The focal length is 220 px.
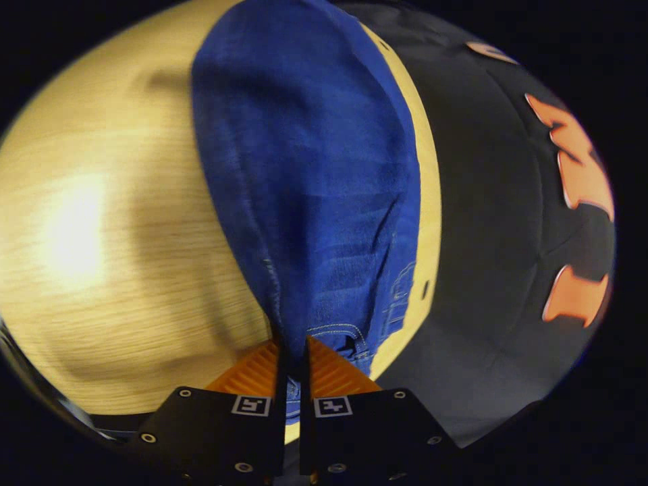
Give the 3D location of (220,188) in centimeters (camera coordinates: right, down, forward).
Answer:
(-5.3, -3.3, 9.9)

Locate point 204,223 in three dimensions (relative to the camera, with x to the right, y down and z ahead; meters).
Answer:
(-0.060, -0.012, 0.096)

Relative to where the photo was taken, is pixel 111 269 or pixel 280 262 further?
pixel 280 262

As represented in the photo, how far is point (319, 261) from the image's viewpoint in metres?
0.148

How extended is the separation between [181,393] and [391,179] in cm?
24.2

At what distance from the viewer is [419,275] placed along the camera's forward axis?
40.4 cm

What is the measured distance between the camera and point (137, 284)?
0.071 metres

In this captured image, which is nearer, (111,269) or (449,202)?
(111,269)

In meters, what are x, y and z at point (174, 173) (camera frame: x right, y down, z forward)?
(-0.070, -0.039, 0.081)

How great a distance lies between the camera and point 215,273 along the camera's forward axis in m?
0.103

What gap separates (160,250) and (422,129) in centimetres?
57.1

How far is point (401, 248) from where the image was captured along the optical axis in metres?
0.267

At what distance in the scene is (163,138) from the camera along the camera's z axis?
72 millimetres

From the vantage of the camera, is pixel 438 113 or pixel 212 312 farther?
pixel 438 113

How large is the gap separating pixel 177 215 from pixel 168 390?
0.121m

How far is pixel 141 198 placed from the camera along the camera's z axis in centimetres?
7.0

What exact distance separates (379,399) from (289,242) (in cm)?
10.6

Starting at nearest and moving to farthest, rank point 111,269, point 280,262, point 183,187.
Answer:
1. point 111,269
2. point 183,187
3. point 280,262

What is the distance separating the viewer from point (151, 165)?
7.1 cm

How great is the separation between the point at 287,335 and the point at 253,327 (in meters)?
0.023

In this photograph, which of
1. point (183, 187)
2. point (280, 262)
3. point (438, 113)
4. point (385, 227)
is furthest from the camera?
point (438, 113)

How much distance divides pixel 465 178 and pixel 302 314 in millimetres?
588

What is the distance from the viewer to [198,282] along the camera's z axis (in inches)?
3.76
